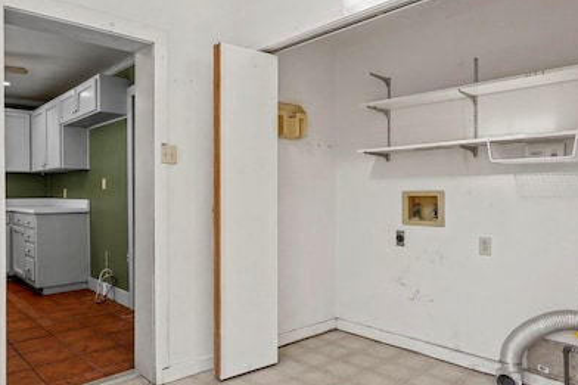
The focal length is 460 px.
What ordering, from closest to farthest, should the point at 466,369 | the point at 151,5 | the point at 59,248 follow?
the point at 151,5
the point at 466,369
the point at 59,248

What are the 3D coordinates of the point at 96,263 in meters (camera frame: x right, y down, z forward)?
(-2.19, 0.80, 4.96)

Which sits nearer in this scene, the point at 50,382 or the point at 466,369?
the point at 50,382

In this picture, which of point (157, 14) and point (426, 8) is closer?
point (157, 14)

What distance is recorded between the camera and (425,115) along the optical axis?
3277 mm

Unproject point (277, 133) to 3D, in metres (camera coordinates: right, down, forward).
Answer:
(-0.09, -0.41, 3.16)

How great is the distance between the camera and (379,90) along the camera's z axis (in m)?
3.51

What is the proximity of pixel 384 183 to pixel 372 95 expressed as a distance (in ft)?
2.23

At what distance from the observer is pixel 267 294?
290 centimetres

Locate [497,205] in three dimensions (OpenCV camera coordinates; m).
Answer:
(1.23, 0.08, 2.93)

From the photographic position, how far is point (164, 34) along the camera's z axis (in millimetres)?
2542

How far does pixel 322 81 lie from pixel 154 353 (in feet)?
7.64

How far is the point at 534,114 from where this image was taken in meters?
2.80

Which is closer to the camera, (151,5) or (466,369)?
(151,5)

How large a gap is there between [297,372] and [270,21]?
2164 millimetres

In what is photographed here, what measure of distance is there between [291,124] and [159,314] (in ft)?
5.34

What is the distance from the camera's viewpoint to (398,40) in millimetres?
3391

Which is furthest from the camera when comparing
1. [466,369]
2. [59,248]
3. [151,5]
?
[59,248]

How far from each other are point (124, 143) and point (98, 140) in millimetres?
766

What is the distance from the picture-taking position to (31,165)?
5.69 metres

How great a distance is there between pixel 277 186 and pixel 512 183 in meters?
1.42

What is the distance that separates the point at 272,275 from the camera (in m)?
2.92

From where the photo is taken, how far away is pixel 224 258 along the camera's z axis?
2664 mm
